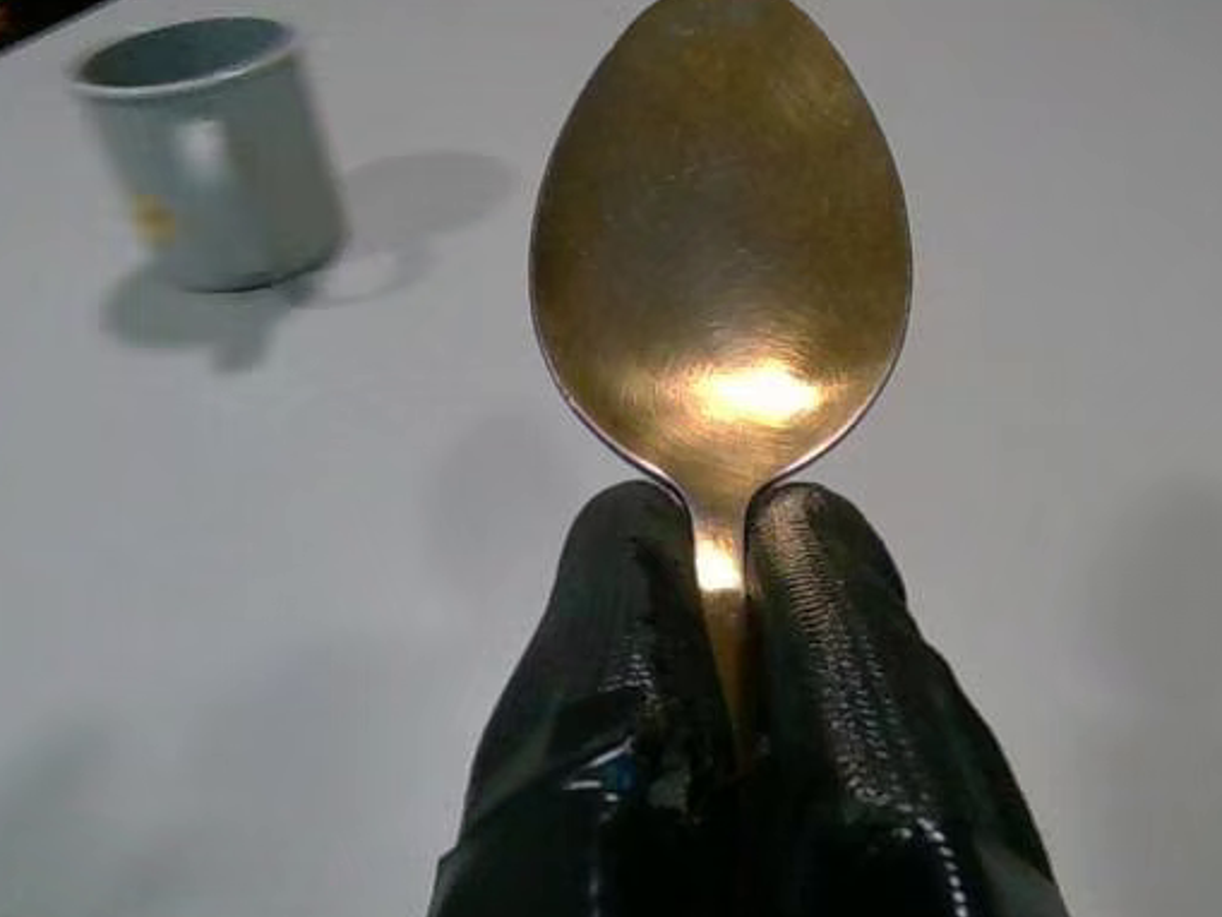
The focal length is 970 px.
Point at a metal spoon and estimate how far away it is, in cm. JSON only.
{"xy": [719, 253], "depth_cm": 11.4}
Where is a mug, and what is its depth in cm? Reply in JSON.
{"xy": [200, 109], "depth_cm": 31.5}
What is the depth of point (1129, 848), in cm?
18.0
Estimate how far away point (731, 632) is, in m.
0.092
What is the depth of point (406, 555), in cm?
25.1
